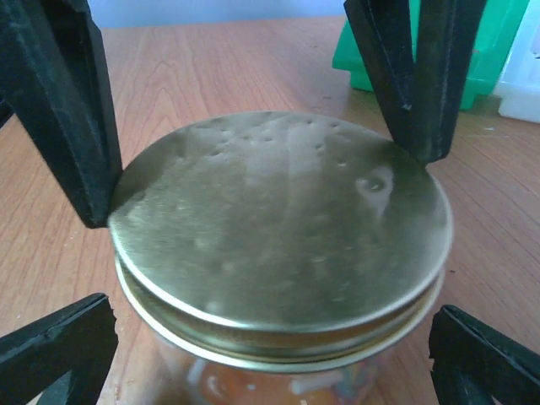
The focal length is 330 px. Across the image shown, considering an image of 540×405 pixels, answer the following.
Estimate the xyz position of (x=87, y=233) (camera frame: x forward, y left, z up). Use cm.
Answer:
(16.5, 9.2, -1.6)

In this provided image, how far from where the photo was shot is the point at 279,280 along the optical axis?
0.062 metres

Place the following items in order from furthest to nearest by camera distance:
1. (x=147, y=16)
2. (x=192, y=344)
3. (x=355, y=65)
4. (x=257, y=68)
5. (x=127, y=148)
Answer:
(x=147, y=16)
(x=257, y=68)
(x=355, y=65)
(x=127, y=148)
(x=192, y=344)

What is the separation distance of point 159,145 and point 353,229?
0.061 meters

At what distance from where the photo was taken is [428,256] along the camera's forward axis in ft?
0.217

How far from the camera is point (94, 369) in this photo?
8.4cm

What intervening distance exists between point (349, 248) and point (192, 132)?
0.205 ft

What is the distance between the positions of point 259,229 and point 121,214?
0.032m

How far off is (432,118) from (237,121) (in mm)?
58

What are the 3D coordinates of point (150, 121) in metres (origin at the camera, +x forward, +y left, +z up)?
(0.260, 0.095, 0.063)

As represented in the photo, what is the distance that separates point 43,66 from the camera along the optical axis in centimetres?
6.1

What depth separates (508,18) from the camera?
222 millimetres

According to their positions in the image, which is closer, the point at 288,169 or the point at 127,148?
the point at 288,169

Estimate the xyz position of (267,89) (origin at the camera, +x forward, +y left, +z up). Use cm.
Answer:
(30.8, 0.3, 10.5)

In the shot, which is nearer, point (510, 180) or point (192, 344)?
point (192, 344)

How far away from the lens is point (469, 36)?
0.075 metres

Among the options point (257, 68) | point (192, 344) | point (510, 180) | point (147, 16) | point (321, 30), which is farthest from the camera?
point (147, 16)

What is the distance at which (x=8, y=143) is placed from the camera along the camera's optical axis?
0.784 feet

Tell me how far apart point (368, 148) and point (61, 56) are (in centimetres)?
7.9

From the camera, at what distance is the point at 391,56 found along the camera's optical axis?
10.0cm

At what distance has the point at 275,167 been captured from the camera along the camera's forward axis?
90 mm
